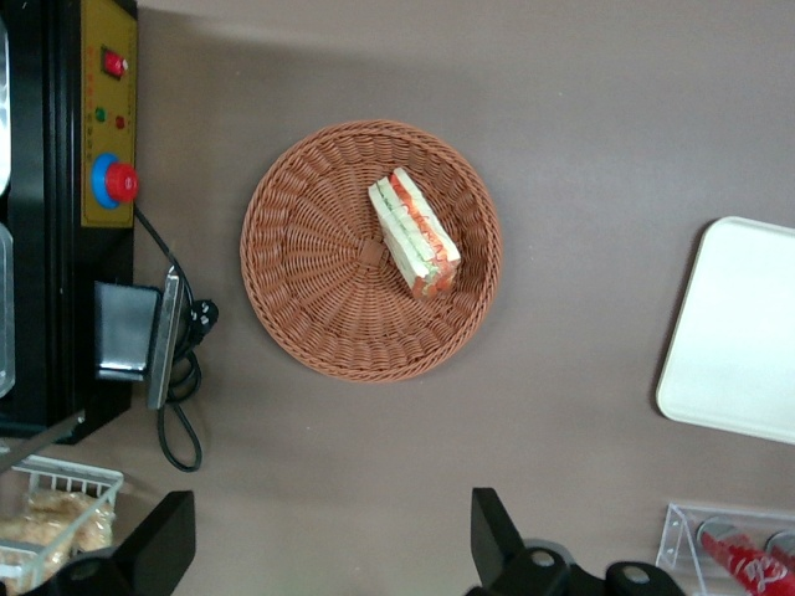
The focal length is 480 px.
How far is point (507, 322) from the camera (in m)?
0.608
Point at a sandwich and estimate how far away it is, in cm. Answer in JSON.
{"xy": [414, 234], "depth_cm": 49.2}
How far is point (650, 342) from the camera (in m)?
0.613
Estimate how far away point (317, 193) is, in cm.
56.6
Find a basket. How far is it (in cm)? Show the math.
Pixel: (298, 293)
Edge pixels: (240, 250), (502, 250)
Apparent size = 502 - 240 = 262 px
Physical size ~ 29.3 cm
Distance = focal length * physical size / apparent size = 480 * 29.3 / 262 = 53.7 cm
